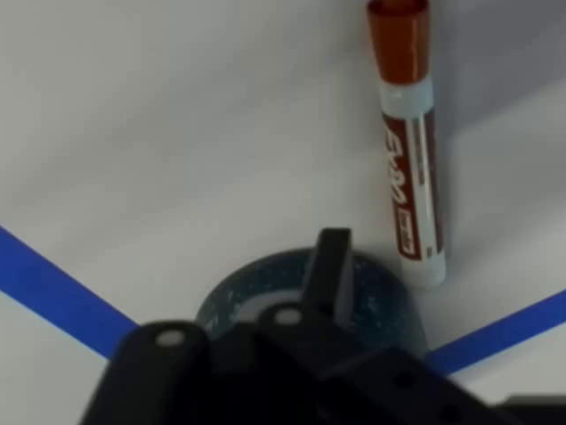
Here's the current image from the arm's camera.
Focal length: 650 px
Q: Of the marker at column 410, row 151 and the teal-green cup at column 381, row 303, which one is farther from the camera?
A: the teal-green cup
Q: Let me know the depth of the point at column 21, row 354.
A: 300 mm
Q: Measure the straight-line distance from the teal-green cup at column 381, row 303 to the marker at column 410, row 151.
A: 69 mm
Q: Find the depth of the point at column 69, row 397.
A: 322 mm
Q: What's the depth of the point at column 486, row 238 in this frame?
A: 270 mm
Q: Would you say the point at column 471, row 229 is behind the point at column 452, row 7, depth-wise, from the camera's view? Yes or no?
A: yes
